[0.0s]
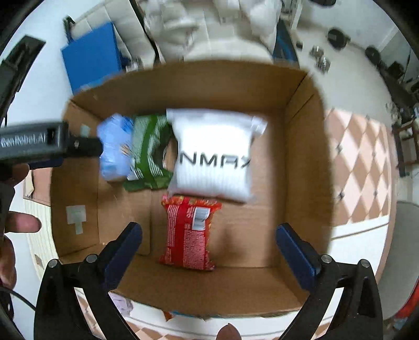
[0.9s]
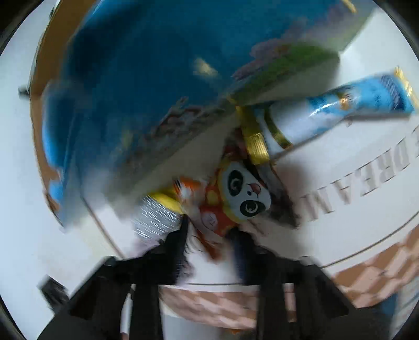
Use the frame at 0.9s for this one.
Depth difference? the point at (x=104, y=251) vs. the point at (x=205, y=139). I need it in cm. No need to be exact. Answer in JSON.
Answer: {"value_cm": 27}
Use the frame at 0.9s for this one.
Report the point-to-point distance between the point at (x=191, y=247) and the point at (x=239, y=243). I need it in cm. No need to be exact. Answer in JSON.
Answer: {"value_cm": 13}
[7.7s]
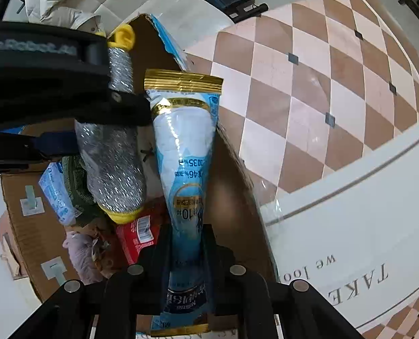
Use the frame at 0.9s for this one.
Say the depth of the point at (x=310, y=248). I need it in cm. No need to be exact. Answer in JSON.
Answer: {"value_cm": 13}
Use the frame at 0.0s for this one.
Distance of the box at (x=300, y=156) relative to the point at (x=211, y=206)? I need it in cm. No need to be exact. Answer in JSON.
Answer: {"value_cm": 12}
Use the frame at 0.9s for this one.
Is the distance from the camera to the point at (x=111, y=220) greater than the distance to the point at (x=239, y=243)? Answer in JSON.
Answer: {"value": true}
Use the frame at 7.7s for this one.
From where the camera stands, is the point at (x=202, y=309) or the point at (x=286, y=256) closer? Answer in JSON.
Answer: {"value": "point at (x=202, y=309)"}
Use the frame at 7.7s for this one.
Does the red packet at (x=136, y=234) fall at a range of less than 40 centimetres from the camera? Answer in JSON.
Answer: {"value": true}
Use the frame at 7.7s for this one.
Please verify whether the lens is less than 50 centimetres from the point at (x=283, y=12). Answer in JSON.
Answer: {"value": true}
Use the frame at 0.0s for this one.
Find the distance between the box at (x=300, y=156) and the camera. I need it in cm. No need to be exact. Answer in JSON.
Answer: {"value_cm": 16}
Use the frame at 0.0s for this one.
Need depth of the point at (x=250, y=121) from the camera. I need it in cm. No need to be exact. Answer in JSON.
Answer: {"value_cm": 17}
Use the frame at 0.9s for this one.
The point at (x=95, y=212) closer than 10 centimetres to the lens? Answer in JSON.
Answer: {"value": false}
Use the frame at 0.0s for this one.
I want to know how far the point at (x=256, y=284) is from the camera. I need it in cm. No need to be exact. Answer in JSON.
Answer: {"value_cm": 16}
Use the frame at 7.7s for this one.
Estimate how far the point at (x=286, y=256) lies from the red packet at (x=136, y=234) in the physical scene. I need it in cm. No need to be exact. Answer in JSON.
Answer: {"value_cm": 17}
